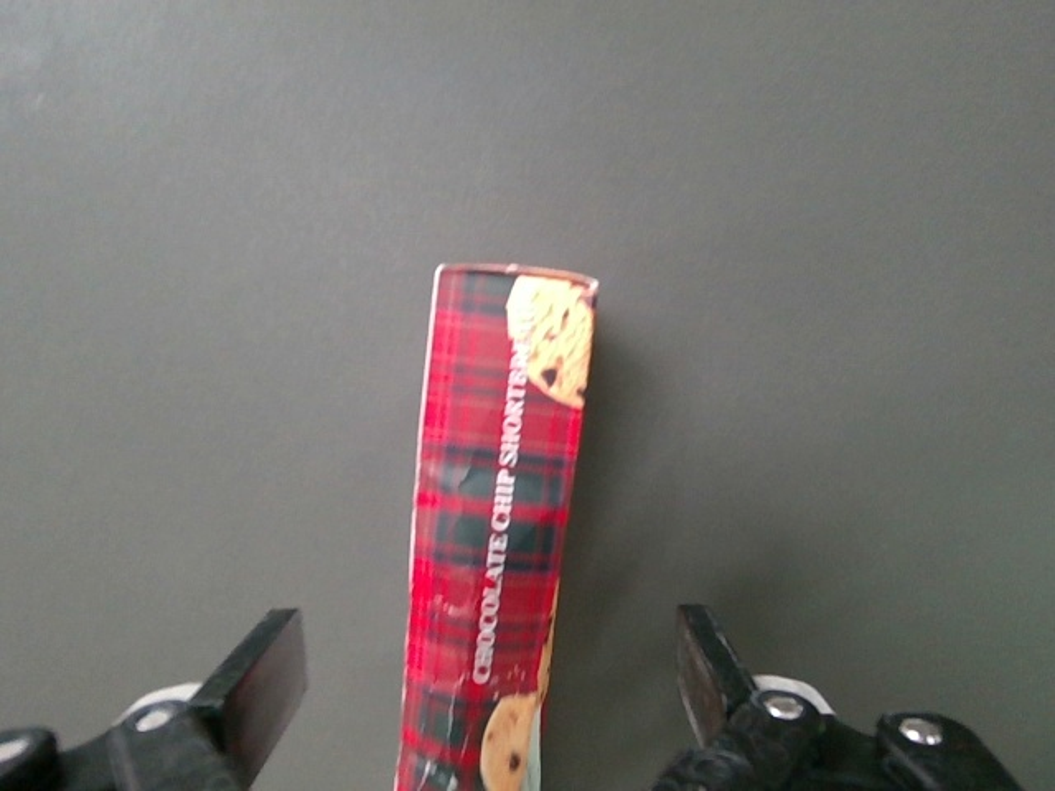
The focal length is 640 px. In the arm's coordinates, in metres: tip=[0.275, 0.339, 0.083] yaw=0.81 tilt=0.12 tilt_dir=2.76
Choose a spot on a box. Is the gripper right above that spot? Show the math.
Box: pixel (498, 528)
Going straight down, the gripper lands at: (485, 608)
Gap right in the image ≈ 0.004 m
Gap up in the image ≈ 0.022 m
Image right, in the arm's axes = (cos(yaw), sin(yaw)) = (cos(0.81), sin(0.81)) = (0.689, 0.724)
Image up, in the arm's axes = (-sin(yaw), cos(yaw)) = (-0.724, 0.689)
Move = gap right * image right + gap up * image up = 0.004 * (0.689, 0.724) + 0.022 * (-0.724, 0.689) = (-0.013, 0.018) m
New position = tip + move = (0.275, 0.339) + (-0.013, 0.018) = (0.262, 0.357) m
Distance to move = sqrt((-0.013)^2 + 0.018^2) = 0.022 m
Lined up (within 0.02 m)? 0.022 >= 0.02, so no
